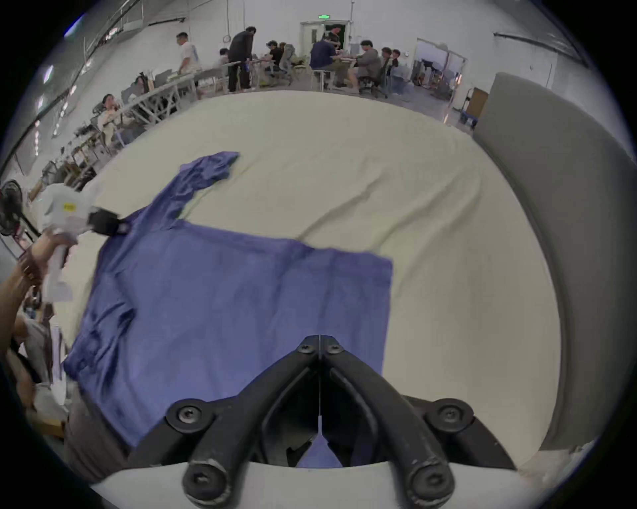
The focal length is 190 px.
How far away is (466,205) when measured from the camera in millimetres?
343

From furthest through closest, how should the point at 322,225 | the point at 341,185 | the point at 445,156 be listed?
the point at 445,156, the point at 341,185, the point at 322,225

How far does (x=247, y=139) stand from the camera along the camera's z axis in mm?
442

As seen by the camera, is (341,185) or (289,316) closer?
(289,316)

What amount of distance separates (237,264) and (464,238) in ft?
1.293

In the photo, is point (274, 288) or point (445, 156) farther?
point (445, 156)

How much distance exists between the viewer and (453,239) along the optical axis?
0.285m

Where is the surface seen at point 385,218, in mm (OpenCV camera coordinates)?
(110, -60, 297)

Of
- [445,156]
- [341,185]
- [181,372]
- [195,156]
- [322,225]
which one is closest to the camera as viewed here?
[181,372]

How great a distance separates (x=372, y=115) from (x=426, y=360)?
82.6 centimetres

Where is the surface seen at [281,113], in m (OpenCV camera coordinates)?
(-0.140, -0.534, 0.573)

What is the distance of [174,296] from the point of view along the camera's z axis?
20.6 centimetres

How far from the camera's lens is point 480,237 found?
0.295 m

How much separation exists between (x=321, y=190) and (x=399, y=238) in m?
0.159

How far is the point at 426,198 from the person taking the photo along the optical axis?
1.105 feet

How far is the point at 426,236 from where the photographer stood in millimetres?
284

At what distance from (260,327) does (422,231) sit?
0.287 meters

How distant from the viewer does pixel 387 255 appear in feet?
0.850

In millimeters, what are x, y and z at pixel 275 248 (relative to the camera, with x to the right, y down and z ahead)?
(-59, -9, 253)

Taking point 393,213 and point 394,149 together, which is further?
point 394,149

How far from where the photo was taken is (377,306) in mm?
220

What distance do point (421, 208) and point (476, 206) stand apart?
7.73 inches

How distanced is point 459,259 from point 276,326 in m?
0.302
